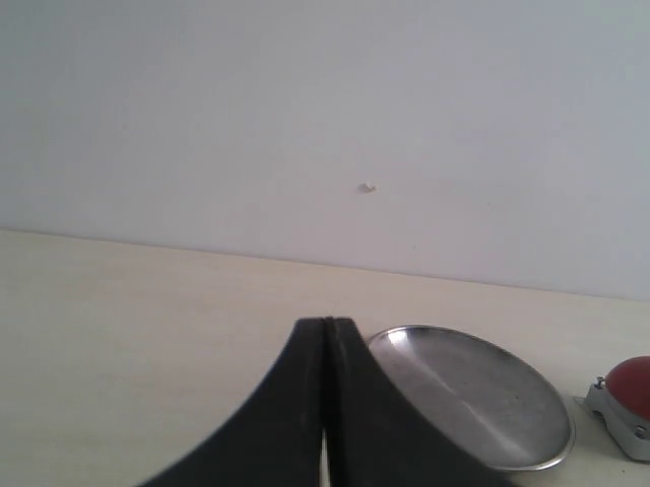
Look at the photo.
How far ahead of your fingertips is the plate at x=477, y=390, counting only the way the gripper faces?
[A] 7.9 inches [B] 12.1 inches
B

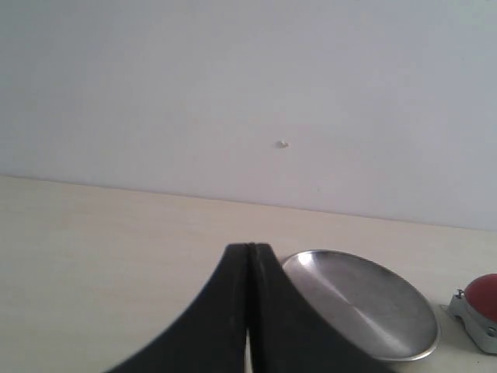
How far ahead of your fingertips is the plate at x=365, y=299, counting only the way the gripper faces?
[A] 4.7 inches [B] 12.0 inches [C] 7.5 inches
B

